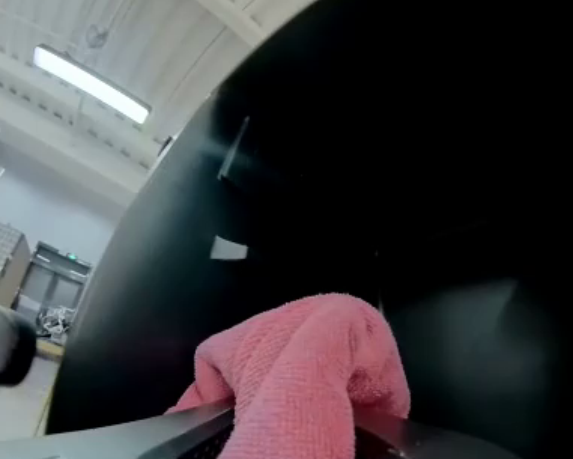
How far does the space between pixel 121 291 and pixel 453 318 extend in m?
0.320

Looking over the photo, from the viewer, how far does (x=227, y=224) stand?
15.1cm

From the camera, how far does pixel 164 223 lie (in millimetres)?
119

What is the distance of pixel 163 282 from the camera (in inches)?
4.13

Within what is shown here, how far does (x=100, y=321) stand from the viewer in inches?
2.98

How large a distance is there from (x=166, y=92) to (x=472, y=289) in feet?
8.334

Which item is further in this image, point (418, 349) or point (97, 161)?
point (97, 161)

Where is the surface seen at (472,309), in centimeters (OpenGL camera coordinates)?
(22.3, -8.2, -21.7)

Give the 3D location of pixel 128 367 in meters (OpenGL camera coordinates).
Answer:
(-0.071, -0.058, -0.075)

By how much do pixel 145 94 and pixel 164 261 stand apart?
101.15 inches

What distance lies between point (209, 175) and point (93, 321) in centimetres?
11.5

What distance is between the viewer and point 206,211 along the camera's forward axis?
0.143m

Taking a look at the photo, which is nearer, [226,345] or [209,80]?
[226,345]

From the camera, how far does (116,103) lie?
1.512m

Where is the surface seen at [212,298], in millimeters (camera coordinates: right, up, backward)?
(-43, -39, -122)

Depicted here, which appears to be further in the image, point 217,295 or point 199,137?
point 199,137

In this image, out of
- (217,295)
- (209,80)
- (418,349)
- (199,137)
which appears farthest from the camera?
(209,80)

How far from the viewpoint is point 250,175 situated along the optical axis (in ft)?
0.611

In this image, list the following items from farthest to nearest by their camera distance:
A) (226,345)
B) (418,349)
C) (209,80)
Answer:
(209,80) → (418,349) → (226,345)

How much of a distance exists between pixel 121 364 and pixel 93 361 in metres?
0.012

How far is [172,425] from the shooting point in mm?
51

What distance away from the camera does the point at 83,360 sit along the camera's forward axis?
0.207 feet

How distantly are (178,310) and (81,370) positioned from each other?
0.054 m
